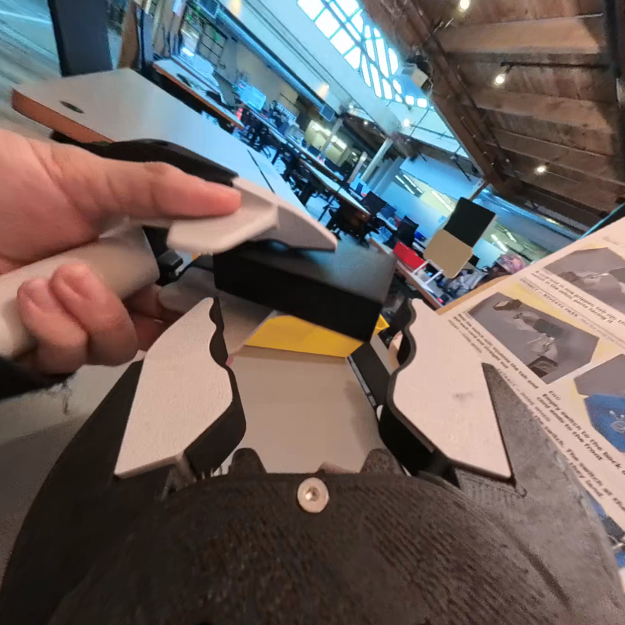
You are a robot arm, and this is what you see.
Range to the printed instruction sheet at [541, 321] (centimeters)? 32.8 cm
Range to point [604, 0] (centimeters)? 206.2 cm
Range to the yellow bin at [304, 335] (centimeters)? 39.1 cm
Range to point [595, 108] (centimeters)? 345.7 cm
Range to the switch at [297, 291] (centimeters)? 11.8 cm
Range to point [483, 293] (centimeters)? 37.8 cm
